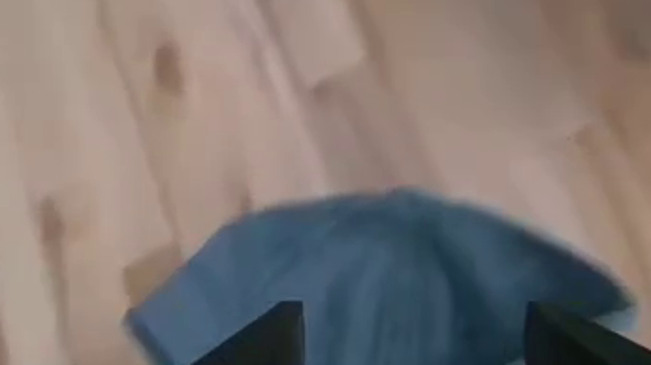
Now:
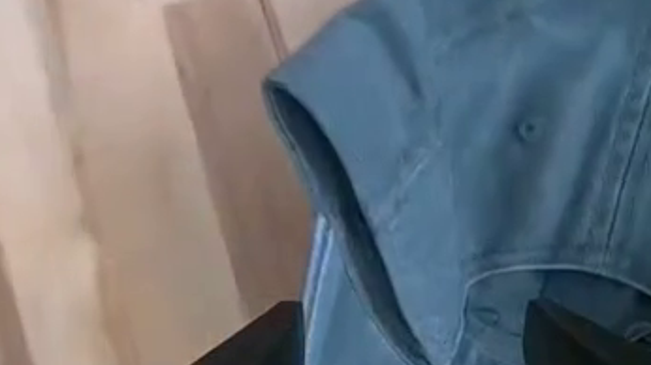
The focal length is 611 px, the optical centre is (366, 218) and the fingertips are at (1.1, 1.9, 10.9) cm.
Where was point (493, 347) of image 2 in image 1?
out of view
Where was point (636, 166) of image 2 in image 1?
[405, 329]
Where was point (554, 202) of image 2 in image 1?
[358, 360]
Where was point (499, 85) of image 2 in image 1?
[311, 292]
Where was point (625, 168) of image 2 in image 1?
[401, 330]
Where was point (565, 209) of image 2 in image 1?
out of view
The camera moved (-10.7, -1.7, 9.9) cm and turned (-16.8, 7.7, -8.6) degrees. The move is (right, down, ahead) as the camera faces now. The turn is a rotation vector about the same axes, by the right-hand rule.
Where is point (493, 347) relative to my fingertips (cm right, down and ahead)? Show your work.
In image 1: out of view, so can't triangulate
Estimated depth ≈ 19.6 cm
Right of the camera = (x - centre x) · depth / focal length = (493 - 366) · 19.6 / 611 = 4.1 cm
Down from the camera = (y - centre y) · depth / focal length = (347 - 218) · 19.6 / 611 = 4.1 cm
From the fingertips = (right, down, depth) - fingertips = (4.1, 4.1, 19.6) - (1.1, 1.9, 10.9) = (3.0, 2.2, 8.7) cm
Would the fingertips close on that exact spot? no
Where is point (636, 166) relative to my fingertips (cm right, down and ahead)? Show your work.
In image 1: (405, 329)
Lens distortion: small
With the camera's turn undone = (405, 329) rotated by (16.8, -7.7, 8.6) degrees = (319, 147)
Shift in x = 319 - 636 = -317 px
Pixels from centre = 319 - 366 = -47 px
Depth = (focal length · move right - pixels from centre · move ahead) / shift = (611 · (-10.7) - (-47) · 9.9) / (-317) = (-6537.7 - (-465.3)) / (-317) = -6072.4 / (-317) = 19.2 cm
Right of the camera = (x - centre x) · depth / focal length = (636 - 366) · 19.2 / 611 = 8.5 cm
Down from the camera = (y - centre y) · depth / focal length = (166 - 218) · 19.2 / 611 = -1.6 cm
From the fingertips = (right, down, depth) - fingertips = (8.5, -1.6, 19.2) - (1.1, 1.9, 10.9) = (7.4, -3.5, 8.3) cm
Would the fingertips close on that exact spot? no
